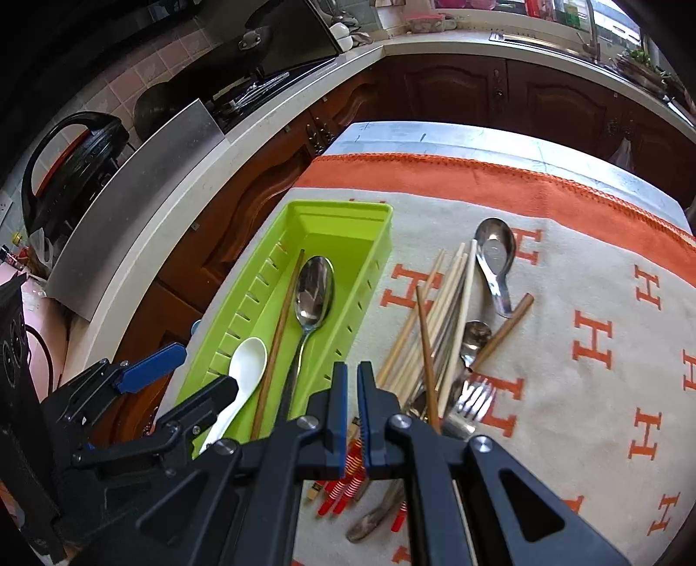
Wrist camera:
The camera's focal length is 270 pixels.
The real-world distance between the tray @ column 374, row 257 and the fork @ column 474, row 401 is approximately 133 mm.
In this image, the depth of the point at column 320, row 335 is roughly 229 mm.
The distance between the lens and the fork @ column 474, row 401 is 164 mm.
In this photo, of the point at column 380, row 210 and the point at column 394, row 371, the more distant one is the point at column 380, row 210.
